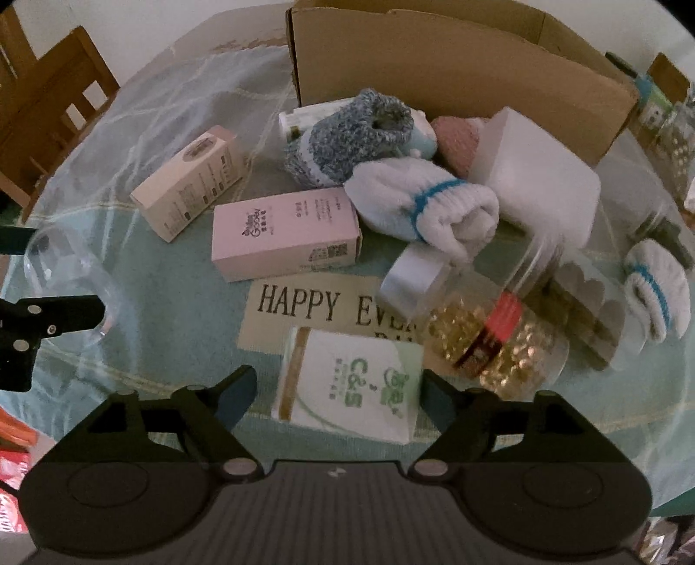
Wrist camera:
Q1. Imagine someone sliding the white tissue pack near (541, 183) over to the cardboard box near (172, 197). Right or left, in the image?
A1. left

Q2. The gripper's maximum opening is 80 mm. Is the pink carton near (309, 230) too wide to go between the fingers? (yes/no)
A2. no

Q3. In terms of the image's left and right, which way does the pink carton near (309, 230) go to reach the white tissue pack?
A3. right

